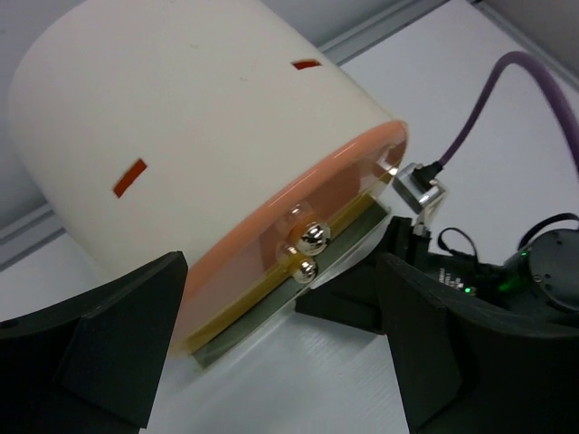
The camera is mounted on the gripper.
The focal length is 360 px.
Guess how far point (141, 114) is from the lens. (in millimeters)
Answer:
177
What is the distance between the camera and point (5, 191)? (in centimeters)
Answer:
39.8
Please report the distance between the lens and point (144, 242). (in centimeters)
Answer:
17.0
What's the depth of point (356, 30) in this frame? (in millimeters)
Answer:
551
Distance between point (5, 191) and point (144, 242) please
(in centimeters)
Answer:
34.3
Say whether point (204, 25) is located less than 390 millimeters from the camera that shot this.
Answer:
yep
